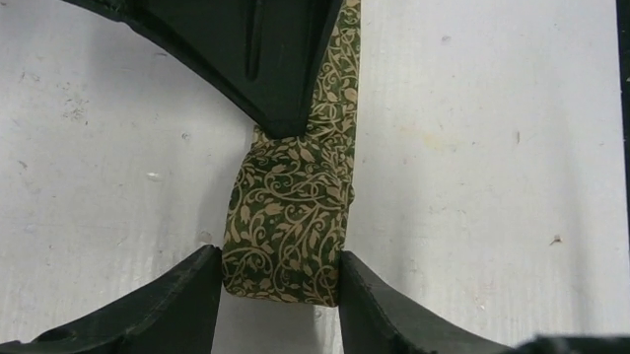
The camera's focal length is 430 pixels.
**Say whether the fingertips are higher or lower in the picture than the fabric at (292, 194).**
Lower

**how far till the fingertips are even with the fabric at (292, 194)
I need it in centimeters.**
Around 1.4 centimetres

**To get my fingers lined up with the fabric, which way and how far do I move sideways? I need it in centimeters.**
0.5 centimetres right

